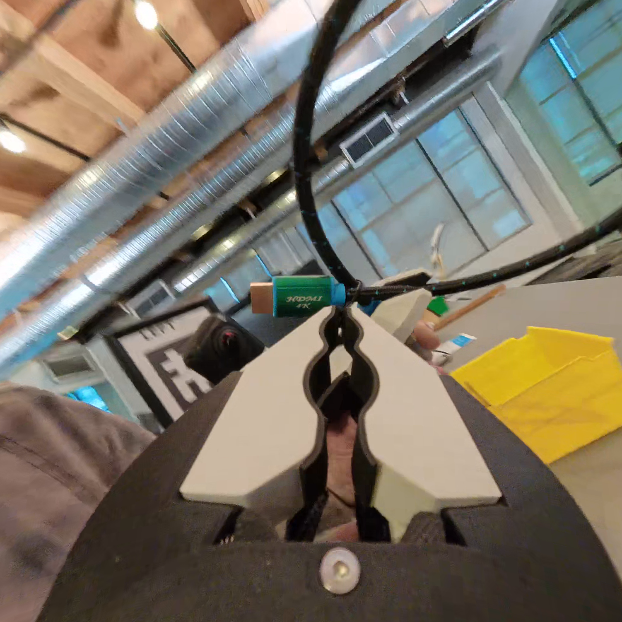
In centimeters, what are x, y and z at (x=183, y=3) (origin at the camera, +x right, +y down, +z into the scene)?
(-85.2, -209.8, 262.6)

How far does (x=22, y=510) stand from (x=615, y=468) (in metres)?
0.541

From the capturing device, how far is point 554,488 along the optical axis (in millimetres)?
59

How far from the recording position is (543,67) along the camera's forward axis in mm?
4600

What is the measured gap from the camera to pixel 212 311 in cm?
82.4

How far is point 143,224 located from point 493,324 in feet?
11.471

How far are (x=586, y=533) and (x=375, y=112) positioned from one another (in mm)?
5283

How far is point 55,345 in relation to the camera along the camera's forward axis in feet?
16.022

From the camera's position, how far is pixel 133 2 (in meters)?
2.290

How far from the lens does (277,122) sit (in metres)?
3.245

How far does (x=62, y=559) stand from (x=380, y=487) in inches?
12.28

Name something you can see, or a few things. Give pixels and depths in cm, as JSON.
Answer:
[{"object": "yellow bin", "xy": [544, 396], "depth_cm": 35.8}, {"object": "grey sleeve", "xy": [27, 482], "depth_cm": 28.2}]

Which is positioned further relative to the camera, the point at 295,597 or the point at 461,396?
the point at 461,396

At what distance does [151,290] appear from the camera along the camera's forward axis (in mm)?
5011

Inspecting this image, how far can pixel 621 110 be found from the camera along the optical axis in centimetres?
435.5

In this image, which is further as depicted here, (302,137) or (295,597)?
(302,137)

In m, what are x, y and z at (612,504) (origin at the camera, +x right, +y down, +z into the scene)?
(0.286, 0.183, 0.273)

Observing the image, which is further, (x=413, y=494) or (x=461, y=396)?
(x=461, y=396)
